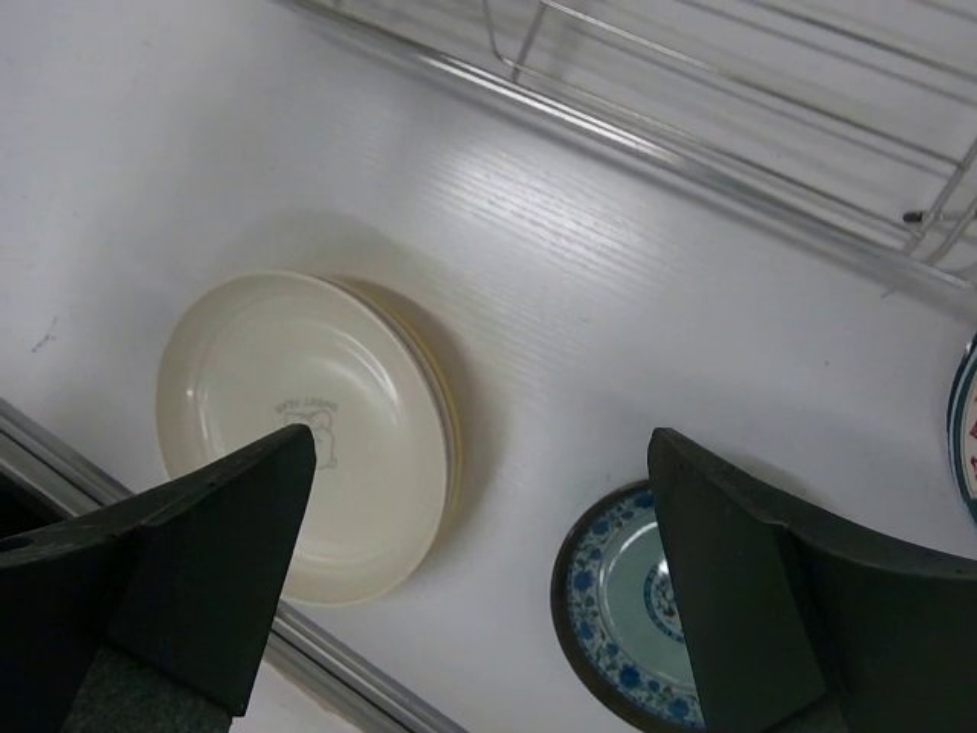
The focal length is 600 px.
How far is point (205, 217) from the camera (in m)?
0.39
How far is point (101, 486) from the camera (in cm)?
44.9
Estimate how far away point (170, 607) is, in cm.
8.6
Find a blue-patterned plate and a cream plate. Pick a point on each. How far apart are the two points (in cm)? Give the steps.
Blue-patterned plate: at (612, 599), depth ≈ 32.9 cm
Cream plate: at (277, 350), depth ≈ 35.3 cm
Gap across the image ≈ 23.8 cm
Depth gap = 35.3 - 32.9 = 2.4 cm
Total distance = √(gap across the image² + depth gap²) = √(23.8² + 2.4²) = 23.9 cm
